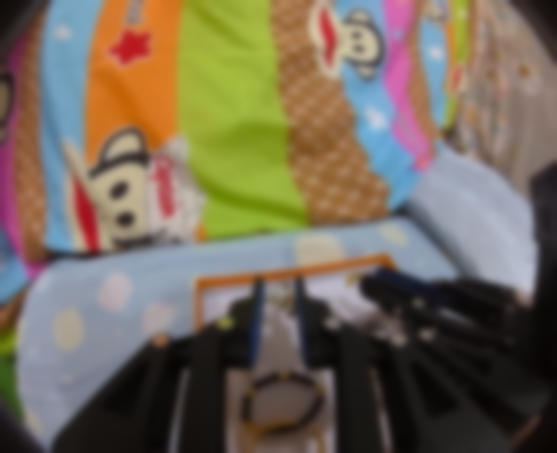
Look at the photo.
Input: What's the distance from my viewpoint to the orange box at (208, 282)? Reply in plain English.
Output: The camera is separated from the orange box at (208, 282) by 182 mm.
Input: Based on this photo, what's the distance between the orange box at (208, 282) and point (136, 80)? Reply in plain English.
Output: From the orange box at (208, 282) to point (136, 80) it is 267 mm.
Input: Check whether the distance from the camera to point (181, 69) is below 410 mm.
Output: Yes
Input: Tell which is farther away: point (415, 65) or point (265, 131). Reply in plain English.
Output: Of point (415, 65) and point (265, 131), the more remote from the camera is point (415, 65).
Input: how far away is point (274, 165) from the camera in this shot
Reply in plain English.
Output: The camera is separated from point (274, 165) by 292 mm.
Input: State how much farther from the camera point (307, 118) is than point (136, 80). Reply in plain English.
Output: The range offset of point (307, 118) beyond point (136, 80) is 108 mm.
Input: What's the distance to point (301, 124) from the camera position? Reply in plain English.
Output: Point (301, 124) lies at roughly 285 mm from the camera.
